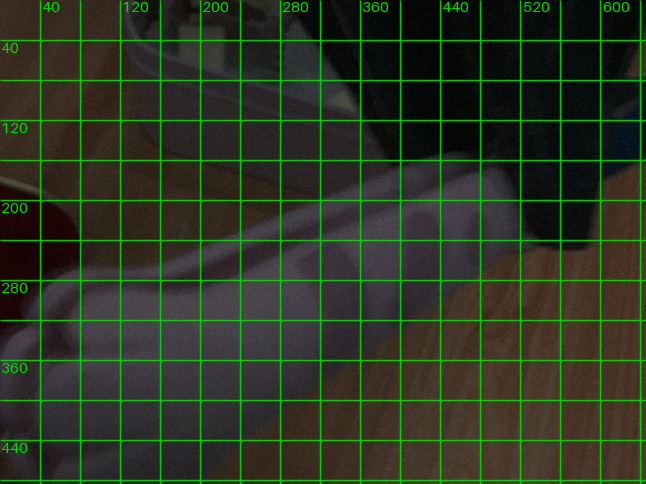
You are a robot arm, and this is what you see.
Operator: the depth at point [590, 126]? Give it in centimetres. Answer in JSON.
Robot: {"estimate_cm": 16.2}
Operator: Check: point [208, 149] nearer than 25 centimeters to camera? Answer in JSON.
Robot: {"estimate": false}
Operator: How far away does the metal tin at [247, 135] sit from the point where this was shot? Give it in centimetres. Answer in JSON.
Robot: {"estimate_cm": 37.3}
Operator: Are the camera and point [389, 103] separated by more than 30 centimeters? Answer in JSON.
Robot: {"estimate": false}
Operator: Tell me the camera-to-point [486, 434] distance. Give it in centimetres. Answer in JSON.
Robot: {"estimate_cm": 34.3}
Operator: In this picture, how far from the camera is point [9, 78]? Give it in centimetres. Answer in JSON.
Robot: {"estimate_cm": 41.5}
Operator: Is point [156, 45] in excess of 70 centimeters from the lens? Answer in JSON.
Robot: {"estimate": false}
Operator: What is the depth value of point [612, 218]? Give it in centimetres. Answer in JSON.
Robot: {"estimate_cm": 39.9}
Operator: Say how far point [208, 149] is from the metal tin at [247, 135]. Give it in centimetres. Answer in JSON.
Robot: {"estimate_cm": 2.3}
